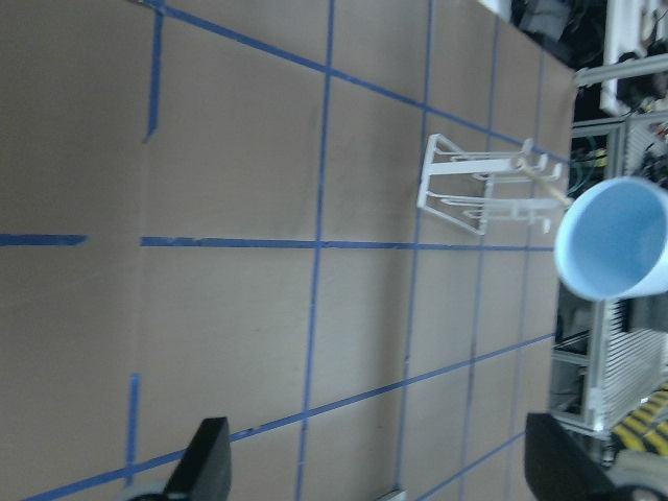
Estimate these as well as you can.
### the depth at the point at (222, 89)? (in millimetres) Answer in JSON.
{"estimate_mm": 552}

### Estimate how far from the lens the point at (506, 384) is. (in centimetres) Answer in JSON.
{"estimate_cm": 116.2}

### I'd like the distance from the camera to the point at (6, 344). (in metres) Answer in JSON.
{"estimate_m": 0.416}

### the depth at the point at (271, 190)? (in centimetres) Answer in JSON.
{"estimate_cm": 61.3}

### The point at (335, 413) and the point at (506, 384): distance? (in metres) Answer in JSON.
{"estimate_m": 0.603}

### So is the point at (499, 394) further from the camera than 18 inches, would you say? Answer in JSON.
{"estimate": true}

